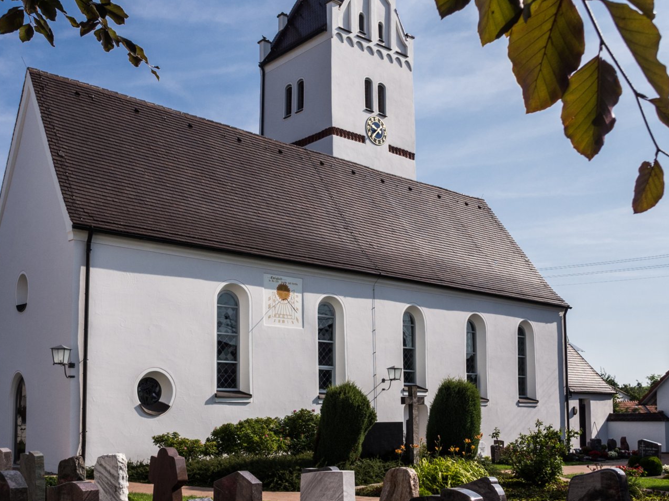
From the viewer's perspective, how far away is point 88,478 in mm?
15594

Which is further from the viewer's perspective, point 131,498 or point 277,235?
point 277,235

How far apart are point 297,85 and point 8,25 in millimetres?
31294

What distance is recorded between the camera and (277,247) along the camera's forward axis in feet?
73.0

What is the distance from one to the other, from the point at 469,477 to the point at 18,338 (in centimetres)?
1213

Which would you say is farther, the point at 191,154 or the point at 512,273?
the point at 512,273

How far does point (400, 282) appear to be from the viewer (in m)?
25.2

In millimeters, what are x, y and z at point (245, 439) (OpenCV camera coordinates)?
(-2034, 4313, 19049)

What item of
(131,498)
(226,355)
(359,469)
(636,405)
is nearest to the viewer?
(131,498)

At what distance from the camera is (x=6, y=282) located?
21697mm

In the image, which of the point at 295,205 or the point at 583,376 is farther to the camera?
the point at 583,376

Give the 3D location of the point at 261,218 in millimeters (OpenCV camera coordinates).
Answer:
(-2059, -904, 23035)

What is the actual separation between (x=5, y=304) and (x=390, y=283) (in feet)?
35.8

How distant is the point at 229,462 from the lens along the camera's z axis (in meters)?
17.2

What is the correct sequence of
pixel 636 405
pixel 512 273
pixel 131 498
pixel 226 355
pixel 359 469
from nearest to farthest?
pixel 131 498
pixel 359 469
pixel 226 355
pixel 512 273
pixel 636 405

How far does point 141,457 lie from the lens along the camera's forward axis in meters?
18.5

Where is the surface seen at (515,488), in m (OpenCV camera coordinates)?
(3.61, 4.78, 16.95)

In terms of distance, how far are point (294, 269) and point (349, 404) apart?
220 inches

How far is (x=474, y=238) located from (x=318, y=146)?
7.24 m

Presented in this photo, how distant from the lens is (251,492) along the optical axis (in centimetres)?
885

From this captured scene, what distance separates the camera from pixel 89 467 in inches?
671

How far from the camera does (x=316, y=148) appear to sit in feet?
108

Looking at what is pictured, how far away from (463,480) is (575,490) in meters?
5.31
